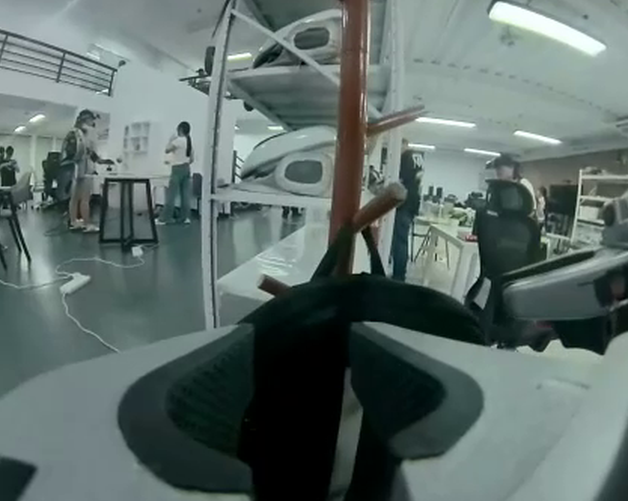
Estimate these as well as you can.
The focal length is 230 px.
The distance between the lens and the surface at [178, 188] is 124.8 inches.
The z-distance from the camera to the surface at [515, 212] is 33.4 inches.
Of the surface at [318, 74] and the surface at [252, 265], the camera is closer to the surface at [318, 74].
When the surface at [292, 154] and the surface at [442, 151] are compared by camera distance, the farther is the surface at [442, 151].
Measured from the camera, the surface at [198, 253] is 87.7 inches away.
